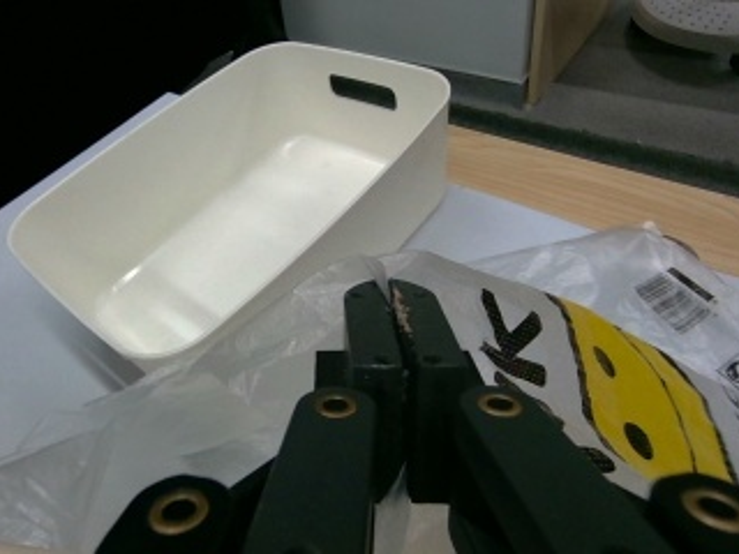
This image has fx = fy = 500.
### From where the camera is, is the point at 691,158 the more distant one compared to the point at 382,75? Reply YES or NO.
YES.

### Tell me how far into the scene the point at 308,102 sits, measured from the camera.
450 mm.

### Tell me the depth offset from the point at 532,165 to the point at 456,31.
977 mm.

